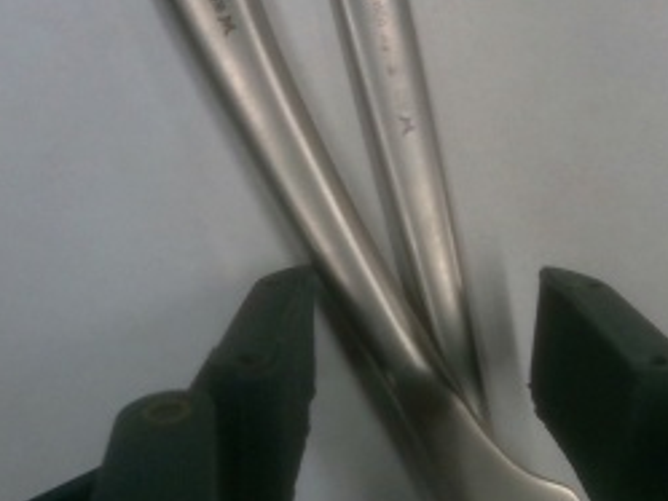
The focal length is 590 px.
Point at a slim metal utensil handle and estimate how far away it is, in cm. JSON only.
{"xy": [403, 100], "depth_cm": 11.1}
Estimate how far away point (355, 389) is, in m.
0.111
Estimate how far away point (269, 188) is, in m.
0.108
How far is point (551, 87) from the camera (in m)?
0.117
